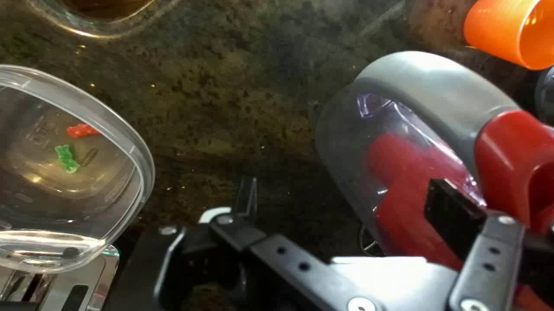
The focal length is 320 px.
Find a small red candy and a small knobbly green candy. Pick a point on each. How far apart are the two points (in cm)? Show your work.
Small red candy: at (82, 131), depth ≈ 30.9 cm
Small knobbly green candy: at (66, 159), depth ≈ 32.0 cm
Difference in the image plane ≈ 3.5 cm
Depth difference = 32.0 - 30.9 = 1.1 cm
Distance = sqrt(difference in the image plane^2 + depth difference^2) = sqrt(3.5^2 + 1.1^2) = 3.7 cm
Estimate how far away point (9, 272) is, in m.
0.294
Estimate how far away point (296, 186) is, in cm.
41.3
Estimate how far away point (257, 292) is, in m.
0.098
